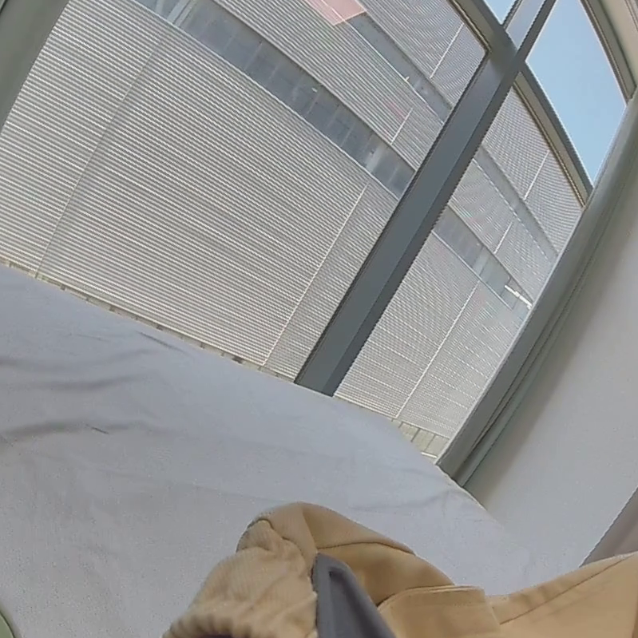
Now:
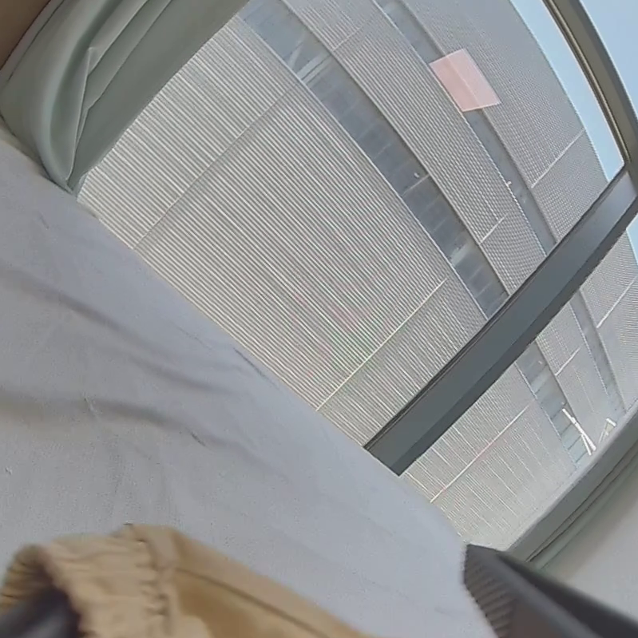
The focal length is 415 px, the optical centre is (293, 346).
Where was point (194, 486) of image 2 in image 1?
[99, 467]
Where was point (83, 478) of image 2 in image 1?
[11, 487]
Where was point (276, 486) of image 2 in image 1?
[179, 446]
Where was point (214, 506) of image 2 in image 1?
[118, 477]
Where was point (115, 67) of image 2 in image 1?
out of view
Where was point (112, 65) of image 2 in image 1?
out of view
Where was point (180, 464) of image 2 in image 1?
[86, 454]
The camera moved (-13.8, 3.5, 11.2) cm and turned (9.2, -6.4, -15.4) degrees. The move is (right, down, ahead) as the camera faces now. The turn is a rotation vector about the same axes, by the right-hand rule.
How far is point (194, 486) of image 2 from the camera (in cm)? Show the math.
Match in image 1: (99, 467)
Lens distortion: too large to triangulate
Estimated depth ~ 35.8 cm
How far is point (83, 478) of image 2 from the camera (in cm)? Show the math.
Match in image 1: (11, 487)
Lens distortion: too large to triangulate
Estimated depth ~ 25.2 cm
